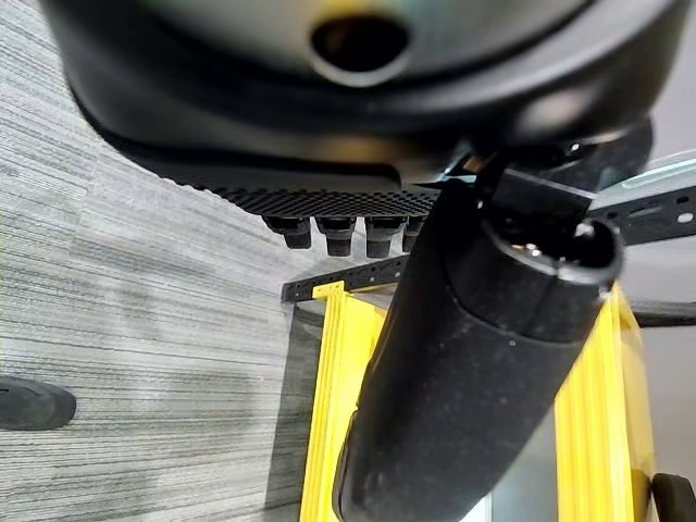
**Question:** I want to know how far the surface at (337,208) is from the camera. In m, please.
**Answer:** 0.090

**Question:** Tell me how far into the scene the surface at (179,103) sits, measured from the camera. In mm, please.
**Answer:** 51

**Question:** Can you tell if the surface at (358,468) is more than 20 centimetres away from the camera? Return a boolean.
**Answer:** False

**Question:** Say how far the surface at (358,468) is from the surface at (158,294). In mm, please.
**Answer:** 588

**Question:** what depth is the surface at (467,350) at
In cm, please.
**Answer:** 6.4

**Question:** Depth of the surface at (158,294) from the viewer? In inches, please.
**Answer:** 22.2

